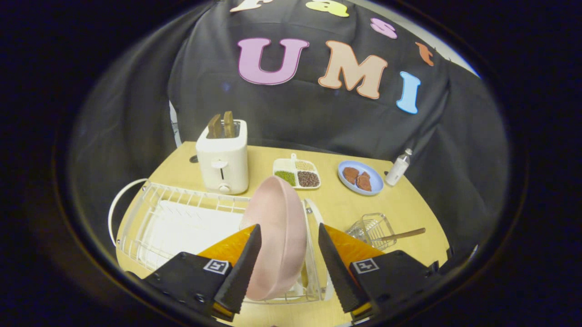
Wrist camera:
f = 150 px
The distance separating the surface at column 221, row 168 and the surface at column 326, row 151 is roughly 65.8 centimetres.
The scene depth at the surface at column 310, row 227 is 35.1 centimetres.
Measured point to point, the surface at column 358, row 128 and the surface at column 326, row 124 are 19.1 centimetres apart.
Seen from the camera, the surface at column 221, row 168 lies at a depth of 30.9 centimetres.
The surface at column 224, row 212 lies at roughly 31.1 centimetres from the camera.
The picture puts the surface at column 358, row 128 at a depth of 75.9 centimetres.
